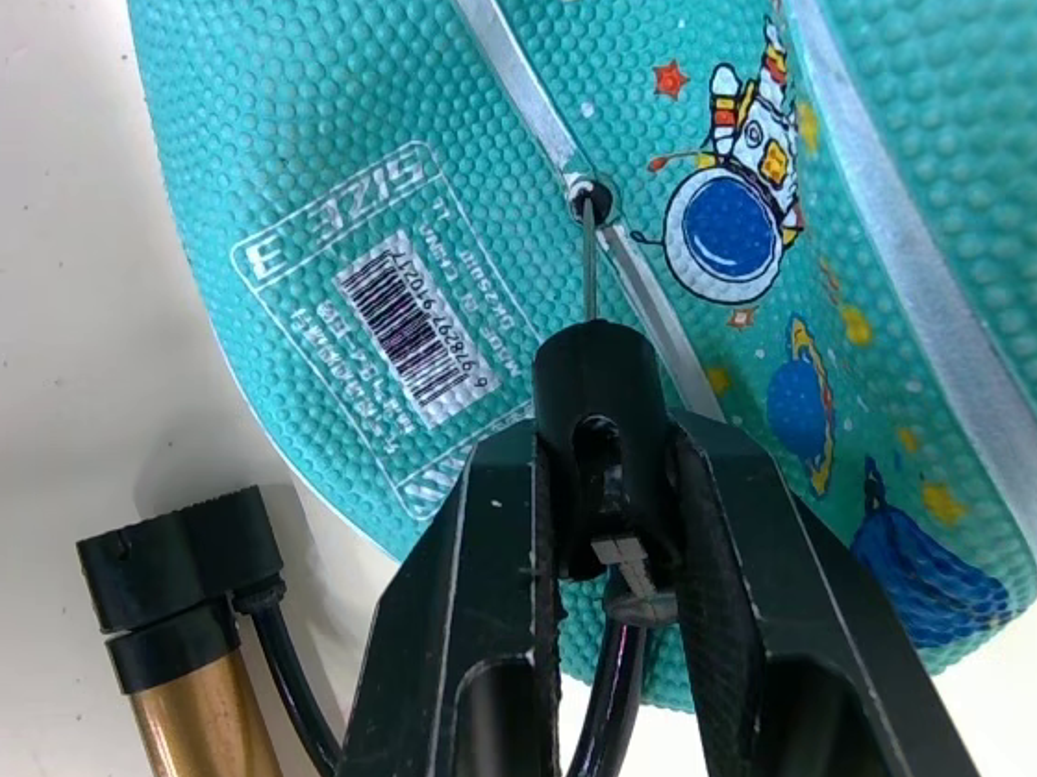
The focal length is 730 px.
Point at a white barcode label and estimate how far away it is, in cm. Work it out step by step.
Pixel: (413, 328)
Edges: (367, 254), (464, 408)
Apparent size = √((464 - 367)² + (408 - 254)²) = 182 px
Physical size ≈ 3.0 cm
Depth = focal length × physical size / apparent size = 730 × 3.0 / 182 = 12.0 cm
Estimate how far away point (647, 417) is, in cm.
9.0
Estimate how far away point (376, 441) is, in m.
0.12
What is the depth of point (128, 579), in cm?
18.4
